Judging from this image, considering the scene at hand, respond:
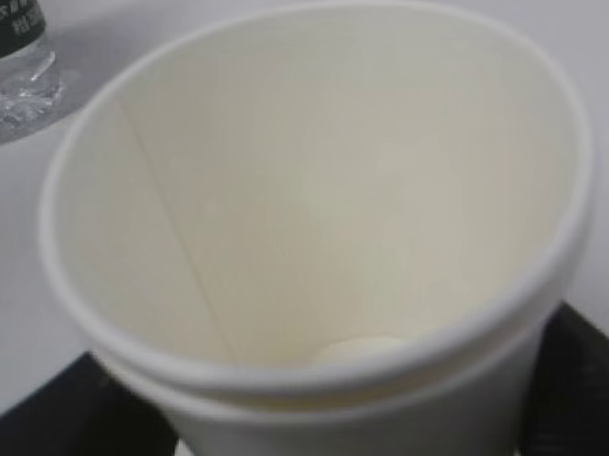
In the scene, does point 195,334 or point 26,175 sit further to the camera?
point 26,175

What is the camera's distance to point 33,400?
87 millimetres

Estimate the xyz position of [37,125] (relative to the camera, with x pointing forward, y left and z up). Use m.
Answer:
(0.260, 0.099, 0.039)

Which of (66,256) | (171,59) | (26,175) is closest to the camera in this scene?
(66,256)

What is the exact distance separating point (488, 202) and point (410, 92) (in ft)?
0.075

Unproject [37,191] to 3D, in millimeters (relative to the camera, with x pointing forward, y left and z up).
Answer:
(237, 90, 13)

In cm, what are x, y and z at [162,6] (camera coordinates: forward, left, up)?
(34.0, 7.1, 11.2)

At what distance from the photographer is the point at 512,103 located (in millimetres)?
97

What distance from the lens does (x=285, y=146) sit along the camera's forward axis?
121 millimetres

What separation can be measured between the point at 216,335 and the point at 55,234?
5.5 centimetres

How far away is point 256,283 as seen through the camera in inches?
5.37

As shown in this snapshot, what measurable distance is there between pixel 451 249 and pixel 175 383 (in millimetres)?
72

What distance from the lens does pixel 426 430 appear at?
0.248ft

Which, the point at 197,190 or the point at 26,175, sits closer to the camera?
the point at 197,190

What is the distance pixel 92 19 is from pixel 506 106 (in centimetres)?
28.7

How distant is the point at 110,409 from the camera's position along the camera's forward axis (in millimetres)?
86

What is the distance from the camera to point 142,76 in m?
0.103

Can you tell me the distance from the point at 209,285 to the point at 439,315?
4.9cm

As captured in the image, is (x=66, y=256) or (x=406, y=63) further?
(x=406, y=63)

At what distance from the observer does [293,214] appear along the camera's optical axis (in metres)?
0.131

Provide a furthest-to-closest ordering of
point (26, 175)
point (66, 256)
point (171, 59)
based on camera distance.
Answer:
1. point (26, 175)
2. point (171, 59)
3. point (66, 256)

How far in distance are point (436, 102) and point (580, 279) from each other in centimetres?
8.7

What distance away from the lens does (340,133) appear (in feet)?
0.395
